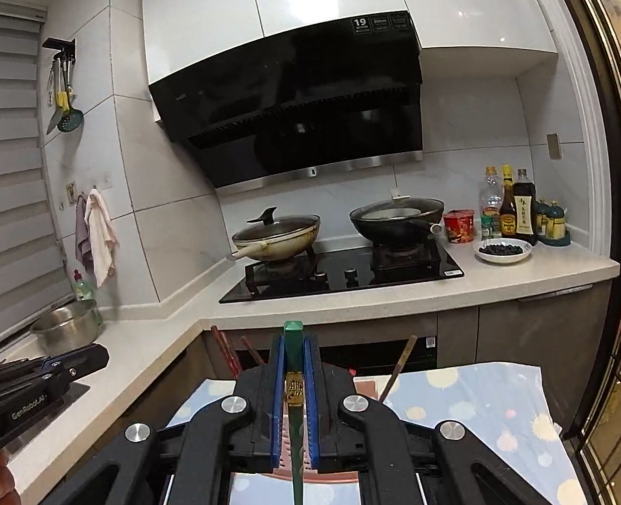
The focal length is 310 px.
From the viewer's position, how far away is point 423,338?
77.3cm

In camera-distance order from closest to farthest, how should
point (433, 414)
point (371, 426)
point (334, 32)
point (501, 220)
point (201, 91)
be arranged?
point (371, 426), point (433, 414), point (334, 32), point (201, 91), point (501, 220)

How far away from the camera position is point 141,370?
2.002ft

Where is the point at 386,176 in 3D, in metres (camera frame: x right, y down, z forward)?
(0.312, -0.312, 1.233)

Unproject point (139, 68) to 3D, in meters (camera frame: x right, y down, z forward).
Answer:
(-0.602, -0.674, 0.854)

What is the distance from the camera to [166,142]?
1.024 metres

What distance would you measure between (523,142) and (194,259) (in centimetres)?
146.8

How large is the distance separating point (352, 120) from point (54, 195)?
1174 mm

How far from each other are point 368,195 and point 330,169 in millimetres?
193

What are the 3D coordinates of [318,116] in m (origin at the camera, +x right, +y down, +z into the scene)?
(0.033, -0.491, 1.052)

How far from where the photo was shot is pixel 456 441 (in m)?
0.057

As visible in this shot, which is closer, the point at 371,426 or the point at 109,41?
the point at 371,426

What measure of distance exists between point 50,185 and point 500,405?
150.9 cm

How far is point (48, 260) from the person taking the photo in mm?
876

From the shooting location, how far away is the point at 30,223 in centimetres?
80.3

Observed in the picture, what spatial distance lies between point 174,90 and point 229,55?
0.231m

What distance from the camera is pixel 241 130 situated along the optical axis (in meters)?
1.076

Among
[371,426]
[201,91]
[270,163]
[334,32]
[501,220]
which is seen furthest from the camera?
[270,163]

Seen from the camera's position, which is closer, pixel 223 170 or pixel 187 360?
pixel 187 360

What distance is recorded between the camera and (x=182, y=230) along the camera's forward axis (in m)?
1.080

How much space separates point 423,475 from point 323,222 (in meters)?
1.288

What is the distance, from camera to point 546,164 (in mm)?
959
